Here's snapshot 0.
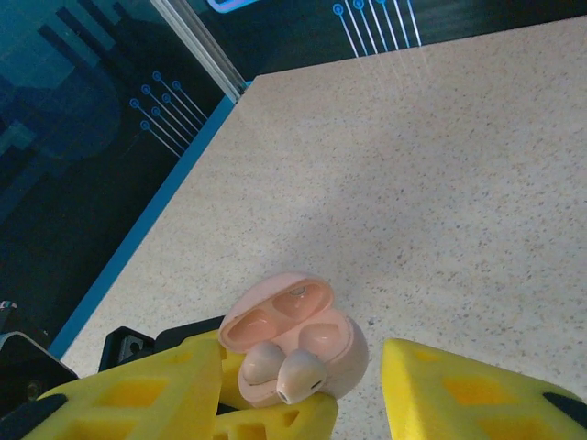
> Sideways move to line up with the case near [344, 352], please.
Looks like 15 millimeters right.
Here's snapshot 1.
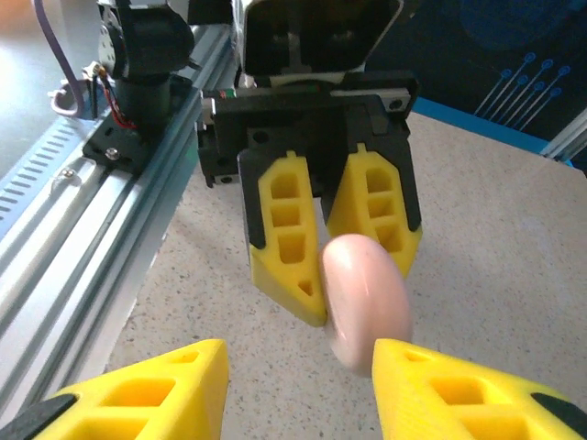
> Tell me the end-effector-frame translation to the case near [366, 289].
20 millimeters right, 6 millimeters up and 21 millimeters forward to get there.
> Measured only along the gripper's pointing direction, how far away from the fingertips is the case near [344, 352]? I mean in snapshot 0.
Around 20 millimeters forward.
